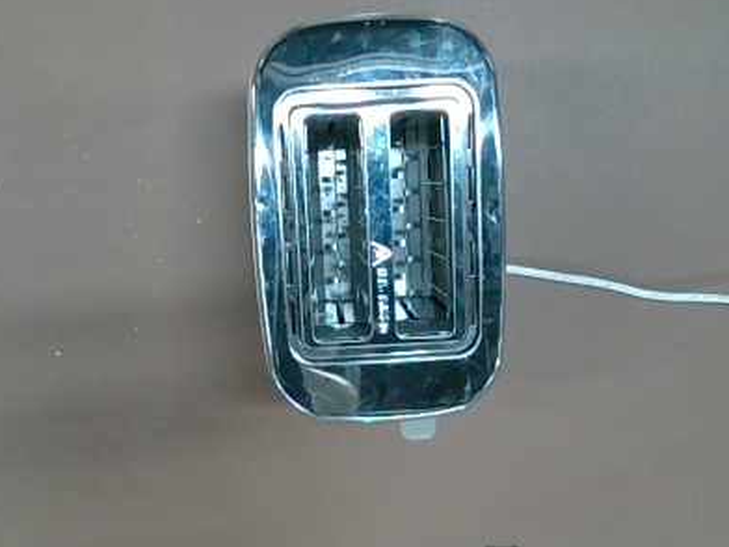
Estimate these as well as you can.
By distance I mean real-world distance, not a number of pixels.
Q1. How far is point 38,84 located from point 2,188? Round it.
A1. 4 inches

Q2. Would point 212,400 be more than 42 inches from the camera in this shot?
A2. Nope

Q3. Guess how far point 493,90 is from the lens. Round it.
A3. 17 inches

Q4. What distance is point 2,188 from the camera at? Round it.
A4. 23 inches

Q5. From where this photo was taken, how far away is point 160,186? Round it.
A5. 24 inches

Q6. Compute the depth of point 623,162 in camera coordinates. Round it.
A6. 24 inches

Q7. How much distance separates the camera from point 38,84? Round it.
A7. 23 inches

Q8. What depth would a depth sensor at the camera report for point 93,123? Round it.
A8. 23 inches

